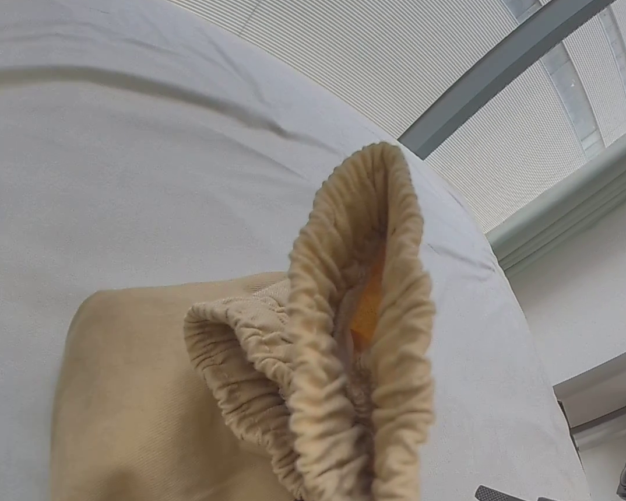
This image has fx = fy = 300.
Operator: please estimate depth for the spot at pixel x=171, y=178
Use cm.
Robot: about 32.4 cm
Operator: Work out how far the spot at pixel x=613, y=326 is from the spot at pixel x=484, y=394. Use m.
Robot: about 1.485 m
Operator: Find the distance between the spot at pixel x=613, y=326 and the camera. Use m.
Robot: about 1.109 m
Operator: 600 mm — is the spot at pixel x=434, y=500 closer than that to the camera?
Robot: yes
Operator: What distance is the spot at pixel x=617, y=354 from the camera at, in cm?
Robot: about 104.8 cm
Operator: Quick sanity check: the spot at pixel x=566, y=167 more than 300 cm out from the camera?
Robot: no
